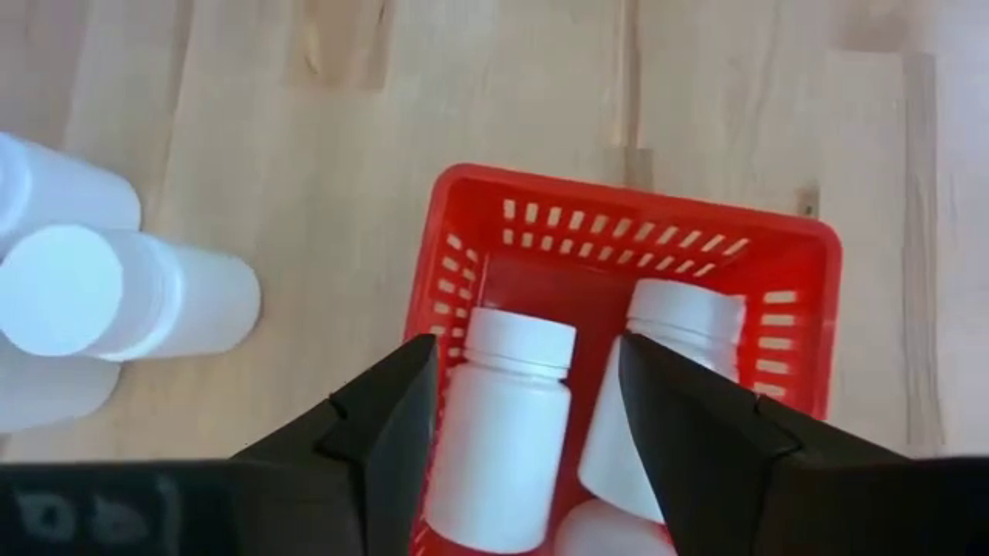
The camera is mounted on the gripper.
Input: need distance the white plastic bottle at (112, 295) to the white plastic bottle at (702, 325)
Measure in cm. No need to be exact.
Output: 17 cm
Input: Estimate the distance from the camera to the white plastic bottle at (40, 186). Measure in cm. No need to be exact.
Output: 16 cm
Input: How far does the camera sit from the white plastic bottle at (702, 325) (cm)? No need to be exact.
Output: 15 cm
